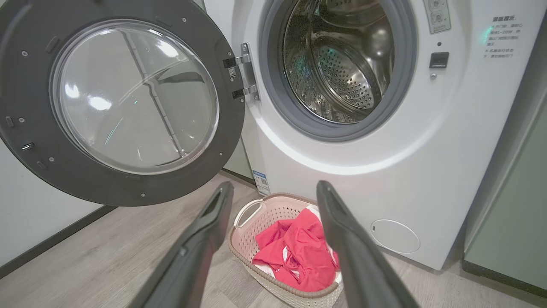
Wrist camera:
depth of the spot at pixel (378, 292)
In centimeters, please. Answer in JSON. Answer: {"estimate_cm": 5.4}
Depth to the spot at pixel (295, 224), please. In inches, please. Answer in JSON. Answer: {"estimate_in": 22.5}
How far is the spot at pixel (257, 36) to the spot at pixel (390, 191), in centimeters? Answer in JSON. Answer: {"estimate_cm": 47.0}
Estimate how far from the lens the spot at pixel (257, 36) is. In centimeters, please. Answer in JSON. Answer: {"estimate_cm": 48.8}
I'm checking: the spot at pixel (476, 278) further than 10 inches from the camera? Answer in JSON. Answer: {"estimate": true}
